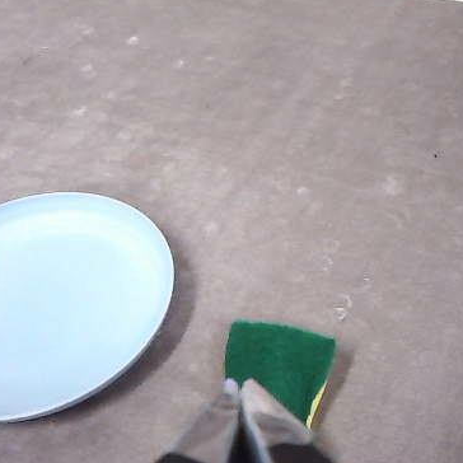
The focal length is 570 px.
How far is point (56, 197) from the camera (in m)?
0.467
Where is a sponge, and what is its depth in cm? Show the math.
Pixel: (286, 358)
Edges: (226, 353), (325, 384)
Size in the image = sqrt((325 - 226)**2 + (384 - 353)**2) = 104 px
Real size ~ 6.3 cm
Depth = focal length * real size / size in the image = 570 * 6.3 / 104 = 34.5 cm
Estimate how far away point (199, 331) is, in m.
0.404
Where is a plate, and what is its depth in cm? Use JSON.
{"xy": [26, 309], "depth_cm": 42.0}
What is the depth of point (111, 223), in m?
0.458
